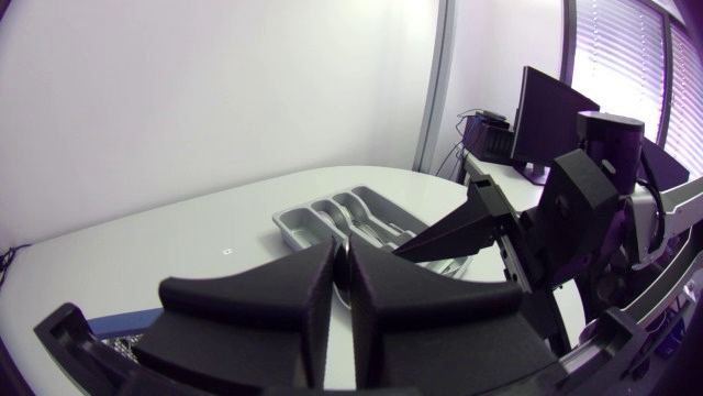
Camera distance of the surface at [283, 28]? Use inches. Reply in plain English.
From the lens, the surface at [283, 28] is about 24.4 inches away.
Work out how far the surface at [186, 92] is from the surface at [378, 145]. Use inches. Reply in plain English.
The segment joining the surface at [186, 92] and the surface at [378, 145] has a length of 31.6 inches.
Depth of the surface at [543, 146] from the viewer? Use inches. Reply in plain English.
The surface at [543, 146] has a depth from the camera of 36.1 inches.
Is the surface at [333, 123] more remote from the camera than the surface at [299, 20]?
yes
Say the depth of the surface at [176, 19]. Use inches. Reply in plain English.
The surface at [176, 19] has a depth from the camera of 16.5 inches.
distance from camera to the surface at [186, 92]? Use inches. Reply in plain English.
The distance from the camera to the surface at [186, 92] is 20.8 inches.
